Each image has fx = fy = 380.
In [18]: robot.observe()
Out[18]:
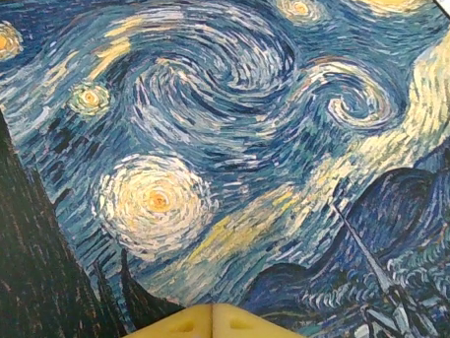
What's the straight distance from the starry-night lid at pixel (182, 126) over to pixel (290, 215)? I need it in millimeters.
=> 44 millimeters
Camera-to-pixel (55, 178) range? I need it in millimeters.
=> 106 millimeters
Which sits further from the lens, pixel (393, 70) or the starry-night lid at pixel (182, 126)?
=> pixel (393, 70)
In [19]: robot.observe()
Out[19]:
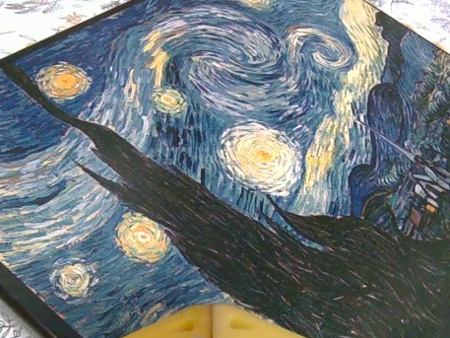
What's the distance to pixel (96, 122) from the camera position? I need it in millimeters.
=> 128 millimeters
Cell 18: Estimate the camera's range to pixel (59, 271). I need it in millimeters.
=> 98 millimeters
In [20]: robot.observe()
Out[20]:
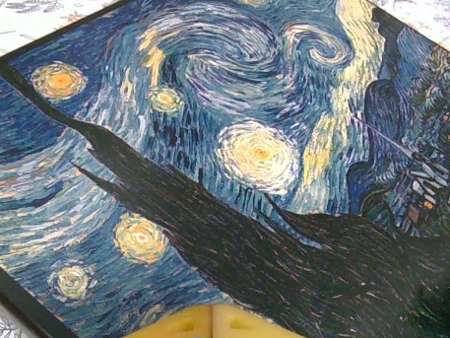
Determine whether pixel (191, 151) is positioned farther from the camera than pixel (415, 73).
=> no
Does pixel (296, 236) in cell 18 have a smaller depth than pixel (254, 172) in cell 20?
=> yes
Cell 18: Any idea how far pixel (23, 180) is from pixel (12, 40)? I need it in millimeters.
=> 49 millimeters
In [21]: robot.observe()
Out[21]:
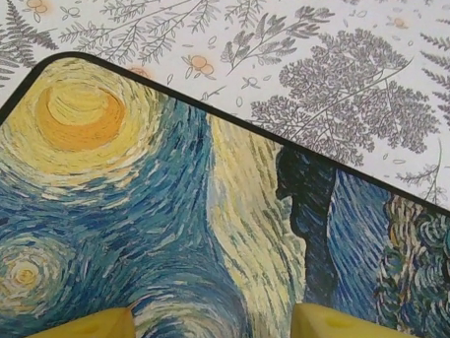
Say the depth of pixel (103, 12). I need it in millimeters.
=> 248 millimeters
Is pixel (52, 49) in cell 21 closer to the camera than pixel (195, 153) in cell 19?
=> no
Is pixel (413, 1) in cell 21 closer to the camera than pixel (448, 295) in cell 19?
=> no
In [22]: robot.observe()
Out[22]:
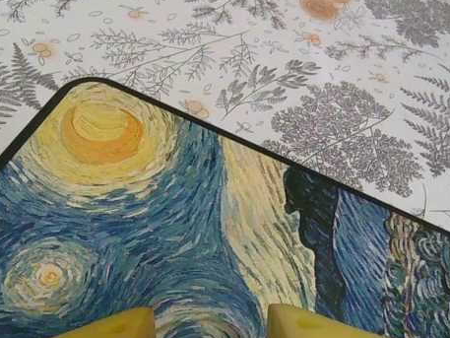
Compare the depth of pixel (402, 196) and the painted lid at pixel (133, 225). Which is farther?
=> pixel (402, 196)
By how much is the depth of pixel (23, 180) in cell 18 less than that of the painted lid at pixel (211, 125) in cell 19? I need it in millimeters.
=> 35 millimeters
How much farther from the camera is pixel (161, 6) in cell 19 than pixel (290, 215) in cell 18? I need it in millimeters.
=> 58 millimeters
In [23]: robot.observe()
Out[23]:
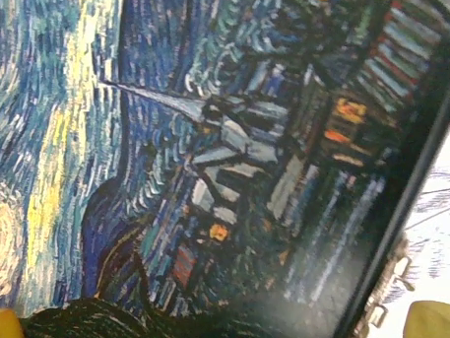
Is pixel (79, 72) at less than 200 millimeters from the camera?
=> yes
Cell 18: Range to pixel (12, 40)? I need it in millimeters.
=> 121 millimeters
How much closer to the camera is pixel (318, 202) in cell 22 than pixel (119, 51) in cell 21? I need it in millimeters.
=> 107 millimeters
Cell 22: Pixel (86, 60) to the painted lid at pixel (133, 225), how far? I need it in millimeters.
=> 180 millimeters
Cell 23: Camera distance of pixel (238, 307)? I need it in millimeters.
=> 70 millimeters
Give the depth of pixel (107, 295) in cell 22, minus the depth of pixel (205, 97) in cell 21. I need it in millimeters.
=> -138 millimeters
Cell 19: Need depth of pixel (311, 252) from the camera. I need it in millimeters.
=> 118 millimeters
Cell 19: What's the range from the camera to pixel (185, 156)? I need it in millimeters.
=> 128 millimeters
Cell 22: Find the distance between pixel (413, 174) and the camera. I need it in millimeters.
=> 281 millimeters
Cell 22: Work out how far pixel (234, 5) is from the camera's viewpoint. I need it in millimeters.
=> 337 millimeters
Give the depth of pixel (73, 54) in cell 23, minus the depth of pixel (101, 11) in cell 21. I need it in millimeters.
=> -157 millimeters
